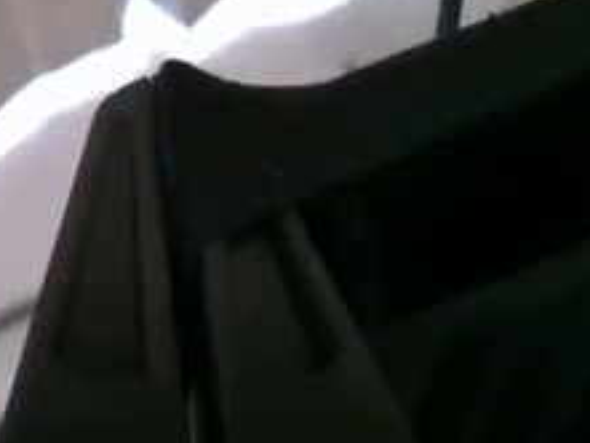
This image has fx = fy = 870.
Input: I'd like the distance from the camera to pixel column 9, row 161. In feet, please. Roughly is fine. Tell me briefly.
Output: 4 feet from the camera.
Input: Determine whether pixel column 100, row 20 is positioned at a distance of less than 7 feet from the camera.
Output: yes
Input: How far off is pixel column 22, row 76 from whoever took this picture? In feet, please. Roughly is fine. Tell me briefly.
Output: Around 4 feet.
Input: Range to pixel column 233, row 17? In feet, please. Roughly is fine. Tell me briefly.
Output: It's 5 feet away.
Input: For this image, is pixel column 84, row 25 less than 6.2 feet away from the camera?
Output: yes
Input: Camera-to-pixel column 4, row 126 range? In feet, please. Roughly is fine. Tell me briefly.
Output: It's 4 feet away.
Input: Tell me if pixel column 225, row 33 is beyond 3 feet from the camera.
Output: yes
